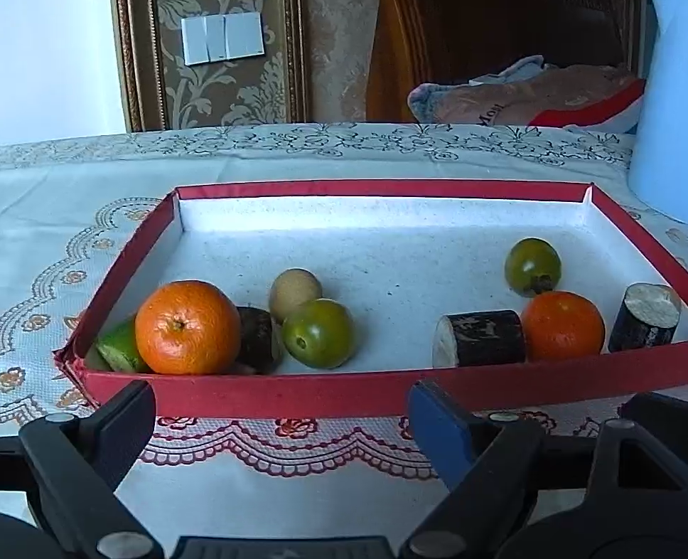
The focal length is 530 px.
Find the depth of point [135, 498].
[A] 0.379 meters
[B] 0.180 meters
B
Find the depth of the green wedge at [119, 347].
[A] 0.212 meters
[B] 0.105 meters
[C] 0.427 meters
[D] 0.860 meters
A
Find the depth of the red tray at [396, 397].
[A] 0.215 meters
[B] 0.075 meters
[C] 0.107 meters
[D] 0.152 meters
A
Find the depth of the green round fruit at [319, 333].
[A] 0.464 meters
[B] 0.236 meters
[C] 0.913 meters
B
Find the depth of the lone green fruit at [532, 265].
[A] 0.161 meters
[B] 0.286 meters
B
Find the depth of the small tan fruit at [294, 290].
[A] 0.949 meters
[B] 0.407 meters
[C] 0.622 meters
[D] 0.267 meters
D
